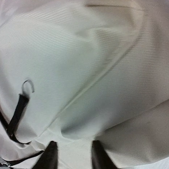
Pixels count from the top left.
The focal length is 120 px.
fingertip centering move for the cream fabric near <82, 68>: right 0.2 cm, up 6.2 cm
